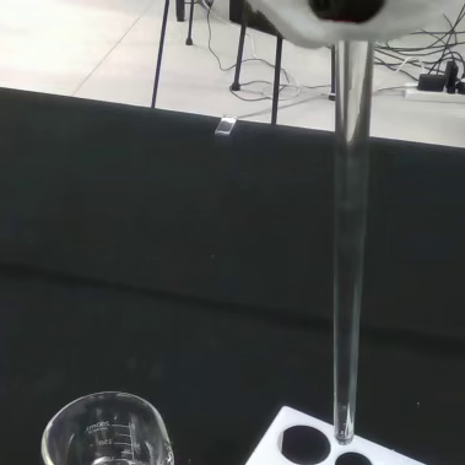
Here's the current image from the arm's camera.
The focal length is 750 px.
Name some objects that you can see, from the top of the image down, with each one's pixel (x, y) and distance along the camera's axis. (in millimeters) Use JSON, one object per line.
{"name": "black power adapter", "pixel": [452, 70], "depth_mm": 2777}
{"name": "black power adapter", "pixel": [427, 82], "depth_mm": 2754}

